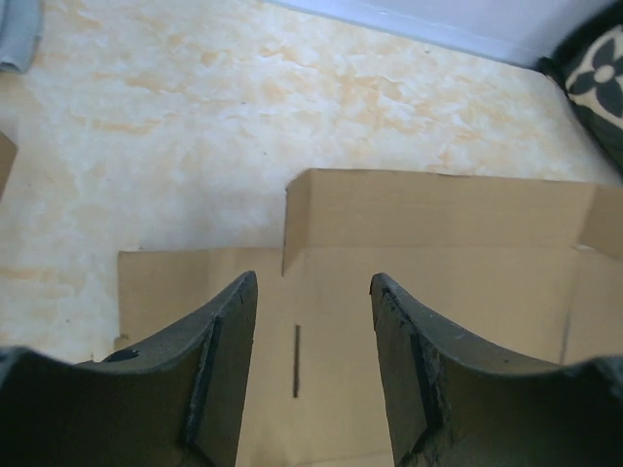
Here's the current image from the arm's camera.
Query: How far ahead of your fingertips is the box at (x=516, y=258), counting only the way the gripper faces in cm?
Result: 12.4 centimetres.
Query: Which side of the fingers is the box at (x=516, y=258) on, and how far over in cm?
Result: 17.8 centimetres to the right.
